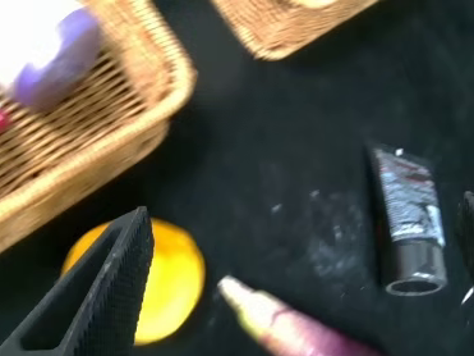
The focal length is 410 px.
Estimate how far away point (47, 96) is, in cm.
22.3
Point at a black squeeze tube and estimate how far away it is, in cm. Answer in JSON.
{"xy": [404, 197], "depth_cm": 32.8}
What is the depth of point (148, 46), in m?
0.230
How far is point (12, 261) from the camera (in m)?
0.231
